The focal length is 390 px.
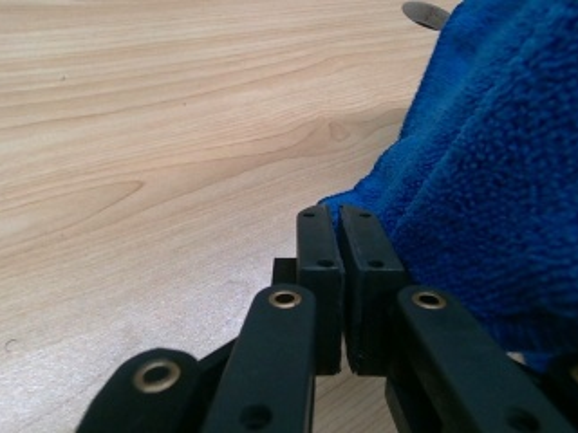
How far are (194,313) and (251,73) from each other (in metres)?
0.154

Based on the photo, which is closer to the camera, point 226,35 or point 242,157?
point 242,157

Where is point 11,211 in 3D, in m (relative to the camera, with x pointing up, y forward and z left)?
(0.002, 0.152, 0.107)

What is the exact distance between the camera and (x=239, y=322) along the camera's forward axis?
14.1 cm

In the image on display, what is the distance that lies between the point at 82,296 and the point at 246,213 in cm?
7.0

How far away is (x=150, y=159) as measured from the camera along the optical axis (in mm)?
180

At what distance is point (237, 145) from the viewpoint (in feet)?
0.641

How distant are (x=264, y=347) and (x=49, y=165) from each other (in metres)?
0.152

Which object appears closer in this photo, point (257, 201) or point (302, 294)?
point (302, 294)

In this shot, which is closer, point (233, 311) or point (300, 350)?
point (300, 350)

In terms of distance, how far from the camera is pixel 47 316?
131mm

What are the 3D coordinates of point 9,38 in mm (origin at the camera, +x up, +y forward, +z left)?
(97, 214, 152)

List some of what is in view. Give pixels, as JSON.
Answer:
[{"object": "cloth", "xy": [542, 163]}]

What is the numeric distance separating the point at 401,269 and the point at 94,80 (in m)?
0.197

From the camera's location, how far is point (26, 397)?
11.6 centimetres

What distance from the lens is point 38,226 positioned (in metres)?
0.150

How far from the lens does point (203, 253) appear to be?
0.155m

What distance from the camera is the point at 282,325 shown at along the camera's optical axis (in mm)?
64
